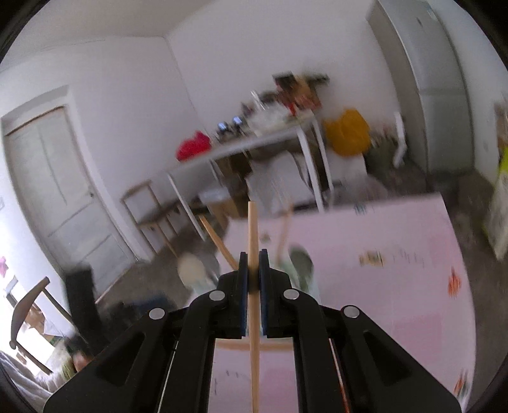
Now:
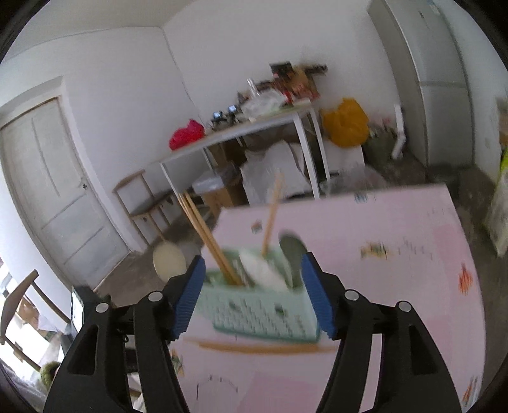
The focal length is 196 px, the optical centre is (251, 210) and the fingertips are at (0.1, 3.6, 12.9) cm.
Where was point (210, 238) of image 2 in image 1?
[226, 248]
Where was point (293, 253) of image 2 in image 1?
[299, 262]
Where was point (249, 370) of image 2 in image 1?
[262, 365]
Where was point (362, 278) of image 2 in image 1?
[359, 284]
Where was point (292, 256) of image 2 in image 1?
[299, 265]
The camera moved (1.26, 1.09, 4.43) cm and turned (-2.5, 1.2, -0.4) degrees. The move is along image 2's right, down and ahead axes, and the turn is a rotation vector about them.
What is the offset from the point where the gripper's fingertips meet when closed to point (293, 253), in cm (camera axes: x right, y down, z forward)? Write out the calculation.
Match in image 1: (299, 262)
Lens distortion: small
Without the rotation = (299, 262) rotated by (2.5, -1.2, 0.4) degrees = (294, 253)
Parallax in x = 294 - 293 = 1 px, too small to triangulate
Estimated depth ≈ 17.9 cm
Right of the camera ≈ 4.0 cm
Down from the camera ≈ 4.0 cm
Offset = (right, down, depth) - fingertips = (4.0, 4.0, 17.9) - (0.1, 3.6, 12.9) = (3.9, 0.4, 5.0) cm
Between the fingers? no
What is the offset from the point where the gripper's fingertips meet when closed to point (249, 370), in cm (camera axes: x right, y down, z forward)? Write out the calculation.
Match in image 1: (262, 365)
Lens distortion: noticeable, but triangulation still works here
Without the rotation = (262, 365) rotated by (2.5, -1.2, 0.4) degrees = (257, 351)
Parallax in y = 351 - 370 = -19 px
Pixels from centre = 351 - 210 = 141 px
Depth = (focal length · move down - pixels from centre · move ahead) / parallax = (196 · 1.09 - 141 · 4.43) / (-19) = (213.64 - 624.63) / (-19) = -410.99 / (-19) = 21.6 cm
Right of the camera ≈ -0.2 cm
Down from the camera ≈ 23.6 cm
Offset = (right, down, depth) - fingertips = (-0.2, 23.6, 21.6) - (0.1, 3.6, 12.9) = (-0.3, 20.0, 8.7) cm
Between the fingers? no
